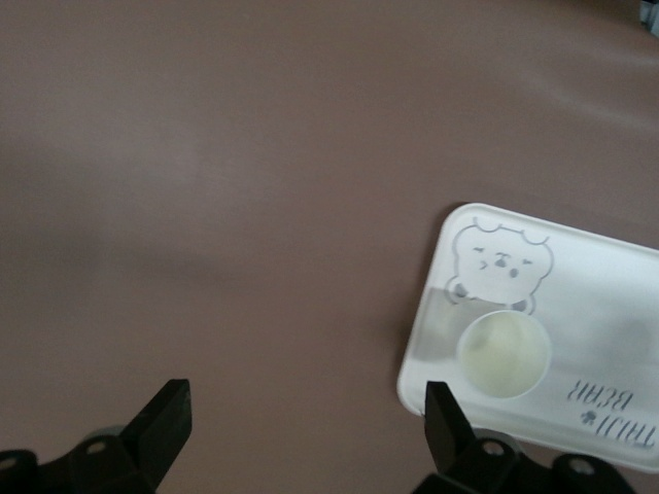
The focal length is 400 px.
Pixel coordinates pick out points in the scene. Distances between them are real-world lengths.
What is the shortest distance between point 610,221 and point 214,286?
1.330 feet

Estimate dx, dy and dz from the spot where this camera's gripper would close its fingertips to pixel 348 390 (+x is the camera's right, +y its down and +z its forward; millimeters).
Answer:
(27, 83, 252)

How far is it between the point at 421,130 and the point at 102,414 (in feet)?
1.452

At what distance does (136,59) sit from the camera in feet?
1.264

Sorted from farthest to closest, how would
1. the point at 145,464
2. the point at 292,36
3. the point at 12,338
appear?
the point at 12,338
the point at 292,36
the point at 145,464

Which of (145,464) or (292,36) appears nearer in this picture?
(145,464)

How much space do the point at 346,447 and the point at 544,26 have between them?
468mm

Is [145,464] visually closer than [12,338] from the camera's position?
Yes

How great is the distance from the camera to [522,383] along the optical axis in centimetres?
33.8

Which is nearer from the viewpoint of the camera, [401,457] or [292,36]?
[292,36]

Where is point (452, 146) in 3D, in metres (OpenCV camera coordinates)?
(0.118, -0.103, 0.393)

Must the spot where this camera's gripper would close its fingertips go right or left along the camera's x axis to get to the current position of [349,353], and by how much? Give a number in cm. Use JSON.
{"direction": "right", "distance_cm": 2.8}

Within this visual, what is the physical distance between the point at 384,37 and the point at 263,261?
0.818 feet

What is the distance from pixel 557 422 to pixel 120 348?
0.464 metres

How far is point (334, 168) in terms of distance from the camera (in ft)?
1.296

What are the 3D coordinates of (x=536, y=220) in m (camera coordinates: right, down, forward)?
(0.201, -0.030, 0.391)

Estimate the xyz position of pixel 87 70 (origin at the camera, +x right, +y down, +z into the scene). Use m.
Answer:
(-0.240, -0.177, 0.386)

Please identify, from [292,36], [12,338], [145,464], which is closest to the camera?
[145,464]

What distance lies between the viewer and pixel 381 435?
0.421 m

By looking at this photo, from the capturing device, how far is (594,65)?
385 millimetres

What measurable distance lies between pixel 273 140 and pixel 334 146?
2.37 inches

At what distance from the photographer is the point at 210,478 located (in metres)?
0.426

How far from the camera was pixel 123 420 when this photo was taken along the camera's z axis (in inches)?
16.52

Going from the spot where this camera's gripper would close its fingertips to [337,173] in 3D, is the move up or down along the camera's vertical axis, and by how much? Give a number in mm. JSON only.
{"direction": "up", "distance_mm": 139}

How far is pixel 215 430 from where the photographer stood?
1.379 ft

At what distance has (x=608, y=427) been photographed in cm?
41.8

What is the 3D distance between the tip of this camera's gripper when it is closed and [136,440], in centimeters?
6.8
